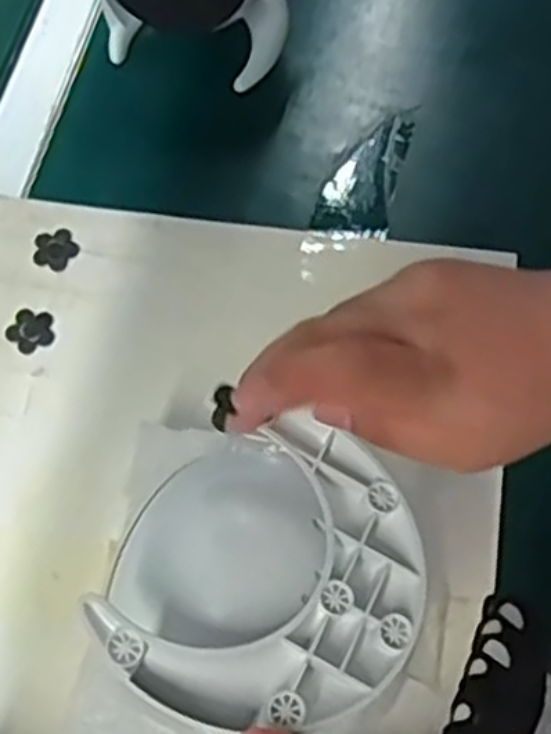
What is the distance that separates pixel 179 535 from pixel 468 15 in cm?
41.1

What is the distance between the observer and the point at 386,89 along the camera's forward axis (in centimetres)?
56.0

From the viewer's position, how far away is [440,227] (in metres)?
0.52

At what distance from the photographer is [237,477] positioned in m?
0.36

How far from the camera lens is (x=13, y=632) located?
44.1cm

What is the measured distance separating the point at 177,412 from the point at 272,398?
22.6 centimetres

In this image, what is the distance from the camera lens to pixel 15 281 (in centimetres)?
52.2

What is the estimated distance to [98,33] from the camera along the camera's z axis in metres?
0.58

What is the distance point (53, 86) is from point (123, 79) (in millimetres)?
46

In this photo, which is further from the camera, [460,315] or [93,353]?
[93,353]

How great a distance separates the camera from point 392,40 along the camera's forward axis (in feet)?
1.88

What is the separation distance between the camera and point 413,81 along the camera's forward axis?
56.2cm

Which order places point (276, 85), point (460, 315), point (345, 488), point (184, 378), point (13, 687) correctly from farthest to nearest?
point (276, 85), point (184, 378), point (13, 687), point (345, 488), point (460, 315)

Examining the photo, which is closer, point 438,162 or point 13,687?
point 13,687

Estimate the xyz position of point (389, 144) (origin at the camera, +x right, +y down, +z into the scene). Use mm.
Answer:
(68, -133, 542)

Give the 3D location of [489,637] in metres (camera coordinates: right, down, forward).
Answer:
(0.069, 0.088, 0.301)

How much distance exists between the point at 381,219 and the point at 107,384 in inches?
7.05

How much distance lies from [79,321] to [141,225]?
2.69 inches

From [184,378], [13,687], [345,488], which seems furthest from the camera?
[184,378]

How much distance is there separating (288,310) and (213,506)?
0.18 meters

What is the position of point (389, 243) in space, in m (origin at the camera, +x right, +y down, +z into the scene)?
(0.064, -0.070, 0.511)

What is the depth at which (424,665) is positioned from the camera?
422 mm

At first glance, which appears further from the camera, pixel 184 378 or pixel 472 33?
pixel 472 33
